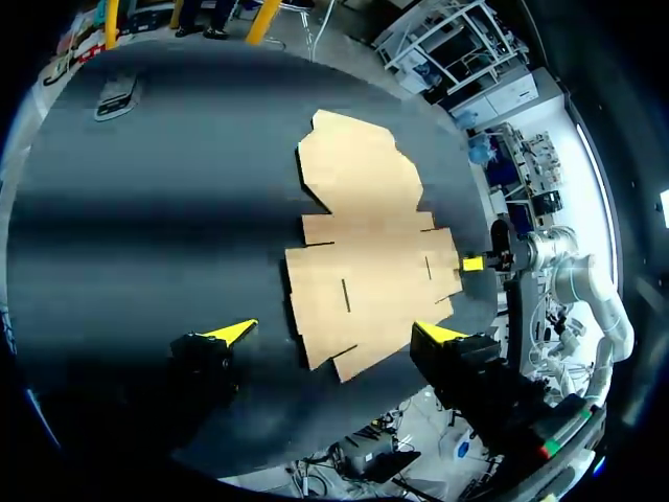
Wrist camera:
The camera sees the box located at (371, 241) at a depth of 13 inches.
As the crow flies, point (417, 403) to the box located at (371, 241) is 68 inches.
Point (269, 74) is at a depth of 11 inches.
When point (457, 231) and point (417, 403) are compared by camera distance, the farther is point (417, 403).
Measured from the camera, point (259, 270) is 9 inches away.
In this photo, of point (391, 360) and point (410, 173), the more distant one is point (410, 173).
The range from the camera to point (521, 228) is 120 inches.
